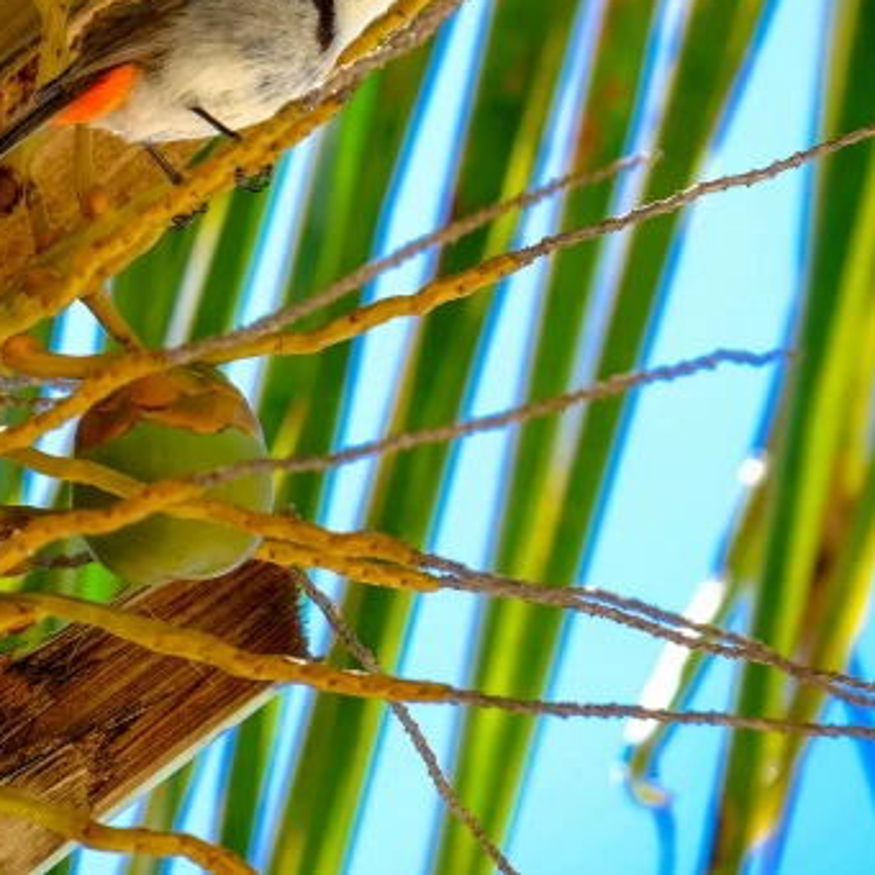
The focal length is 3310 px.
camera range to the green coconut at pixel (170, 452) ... 1.24 meters.
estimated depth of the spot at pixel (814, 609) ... 1.55 meters.
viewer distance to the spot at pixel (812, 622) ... 1.55 meters.
